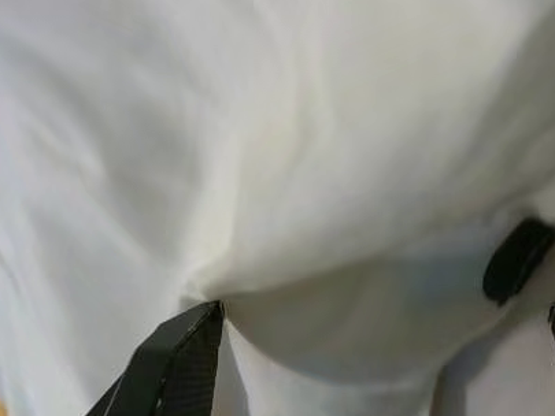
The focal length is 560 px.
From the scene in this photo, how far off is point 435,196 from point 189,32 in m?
0.046

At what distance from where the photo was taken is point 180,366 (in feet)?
0.276

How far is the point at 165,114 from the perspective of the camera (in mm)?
101

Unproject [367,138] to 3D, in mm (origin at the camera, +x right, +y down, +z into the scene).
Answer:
(12, -9, 73)

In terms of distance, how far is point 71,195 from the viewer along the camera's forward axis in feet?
0.371

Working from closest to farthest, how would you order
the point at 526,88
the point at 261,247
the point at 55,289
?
the point at 526,88 → the point at 261,247 → the point at 55,289

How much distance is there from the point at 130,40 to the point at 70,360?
7.4 centimetres

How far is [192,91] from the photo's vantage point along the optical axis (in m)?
0.096

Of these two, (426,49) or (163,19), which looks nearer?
(426,49)

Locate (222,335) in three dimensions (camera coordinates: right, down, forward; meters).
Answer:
(-0.010, 0.025, 0.109)

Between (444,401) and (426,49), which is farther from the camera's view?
(444,401)

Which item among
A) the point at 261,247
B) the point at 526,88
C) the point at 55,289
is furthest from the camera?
the point at 55,289

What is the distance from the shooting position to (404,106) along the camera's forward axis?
6.9 centimetres

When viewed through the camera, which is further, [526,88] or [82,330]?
[82,330]

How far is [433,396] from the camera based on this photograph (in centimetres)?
10.8

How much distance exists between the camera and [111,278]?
12.0 centimetres

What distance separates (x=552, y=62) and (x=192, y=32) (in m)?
0.054

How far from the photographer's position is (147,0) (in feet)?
0.312

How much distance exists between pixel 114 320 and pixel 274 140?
0.203 ft

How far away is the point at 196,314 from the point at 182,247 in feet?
0.060

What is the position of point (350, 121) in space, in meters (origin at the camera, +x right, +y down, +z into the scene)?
(0.010, -0.011, 0.074)

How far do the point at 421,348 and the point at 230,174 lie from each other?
4.7 centimetres

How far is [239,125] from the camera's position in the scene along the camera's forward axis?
0.093m
